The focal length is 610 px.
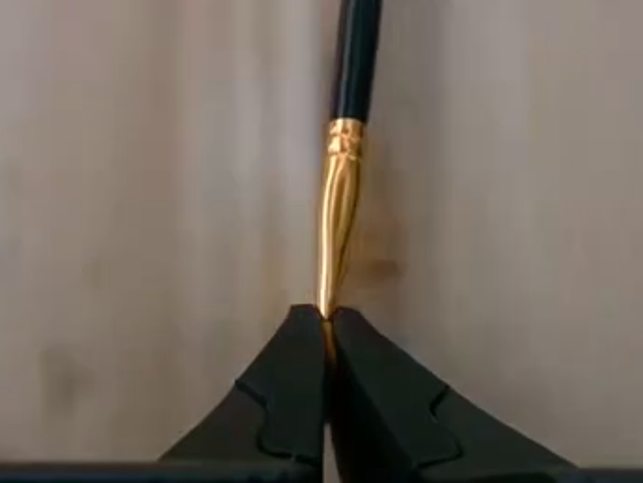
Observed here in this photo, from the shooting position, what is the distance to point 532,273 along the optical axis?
126mm

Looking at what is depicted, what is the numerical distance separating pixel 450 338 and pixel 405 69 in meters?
0.057

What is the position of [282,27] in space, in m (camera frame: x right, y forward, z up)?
(-0.009, 0.130, 0.046)

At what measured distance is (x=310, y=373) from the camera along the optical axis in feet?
0.259

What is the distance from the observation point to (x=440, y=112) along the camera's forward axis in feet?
0.428

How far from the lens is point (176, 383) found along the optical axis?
11.2 cm

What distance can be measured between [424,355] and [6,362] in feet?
0.261

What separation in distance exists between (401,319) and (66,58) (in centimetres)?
8.7

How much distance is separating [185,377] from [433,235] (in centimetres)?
5.6

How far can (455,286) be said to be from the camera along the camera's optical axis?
0.123 m

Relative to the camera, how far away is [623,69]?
5.45 inches

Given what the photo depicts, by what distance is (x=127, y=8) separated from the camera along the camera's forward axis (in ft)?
0.412

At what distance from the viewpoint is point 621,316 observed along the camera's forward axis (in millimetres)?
127

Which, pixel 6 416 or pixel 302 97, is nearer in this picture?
pixel 6 416

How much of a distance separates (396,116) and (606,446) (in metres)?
0.077

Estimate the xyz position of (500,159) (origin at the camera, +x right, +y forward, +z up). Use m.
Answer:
(0.037, 0.130, 0.017)

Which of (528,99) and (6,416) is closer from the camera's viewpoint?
(6,416)

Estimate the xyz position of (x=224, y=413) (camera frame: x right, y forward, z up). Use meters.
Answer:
(-0.011, 0.067, -0.019)

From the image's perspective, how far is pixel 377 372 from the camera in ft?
0.263
